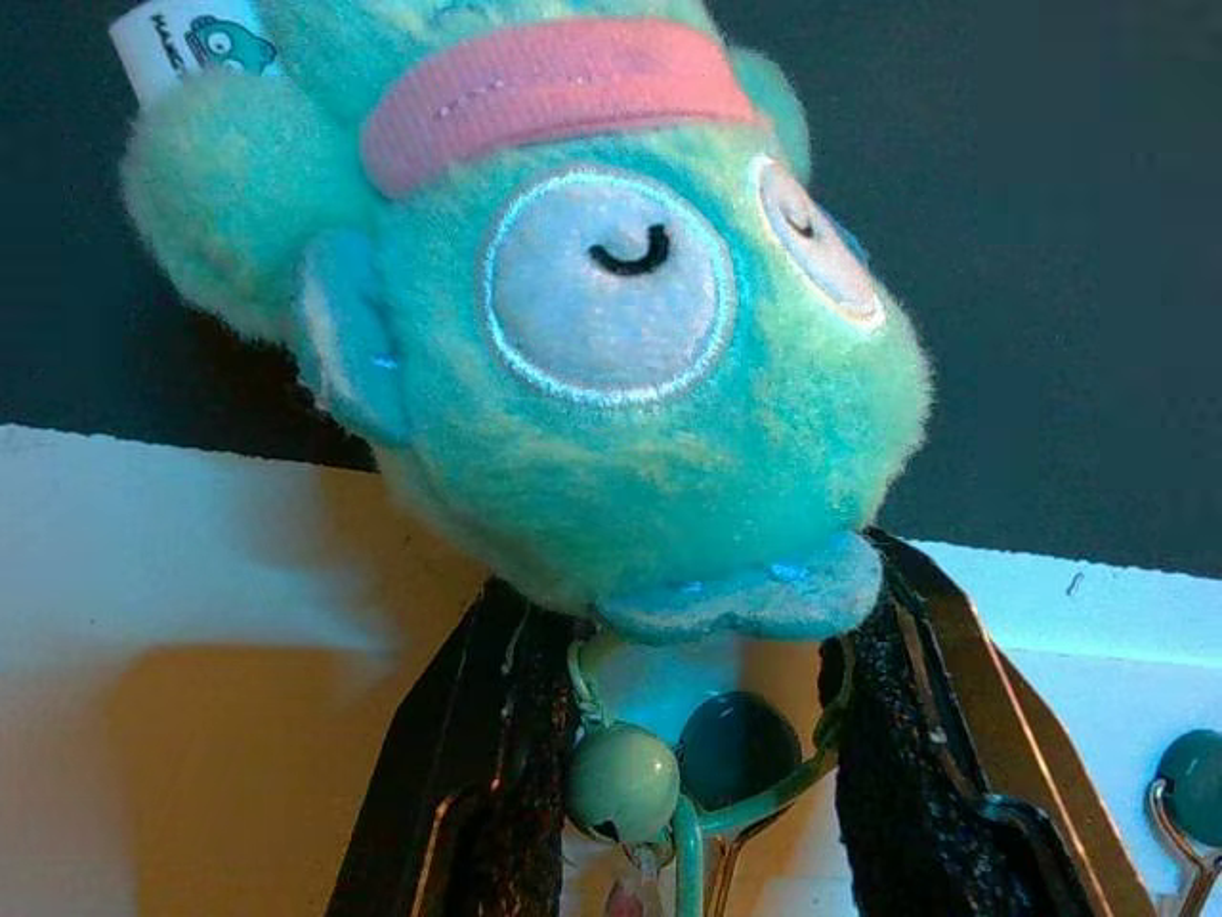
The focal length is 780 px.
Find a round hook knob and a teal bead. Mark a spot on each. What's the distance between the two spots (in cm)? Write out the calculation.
Round hook knob: pixel (739, 744), depth ~ 10.5 cm
Teal bead: pixel (621, 784), depth ~ 8.8 cm
Gap in the image plane ~ 1.6 cm
Depth gap = 10.5 - 8.8 = 1.7 cm
Straight-line distance = sqrt(gap in the image plane**2 + depth gap**2) = sqrt(1.6**2 + 1.7**2) = 2.3 cm
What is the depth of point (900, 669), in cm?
8.0
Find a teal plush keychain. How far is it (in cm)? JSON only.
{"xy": [573, 327], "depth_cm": 6.8}
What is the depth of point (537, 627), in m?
0.09
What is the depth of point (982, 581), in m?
0.13
